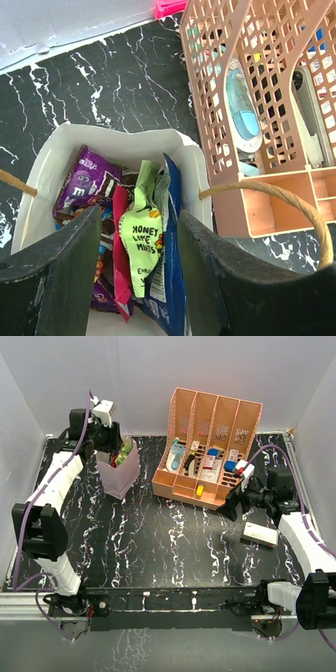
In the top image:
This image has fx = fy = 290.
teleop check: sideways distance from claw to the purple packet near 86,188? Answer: I'd say 1.7 in left.
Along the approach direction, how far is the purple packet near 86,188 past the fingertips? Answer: Approximately 2.4 in.
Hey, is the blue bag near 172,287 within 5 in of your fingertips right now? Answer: yes
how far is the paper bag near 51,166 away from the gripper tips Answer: About 3.0 in from the paper bag near 51,166.
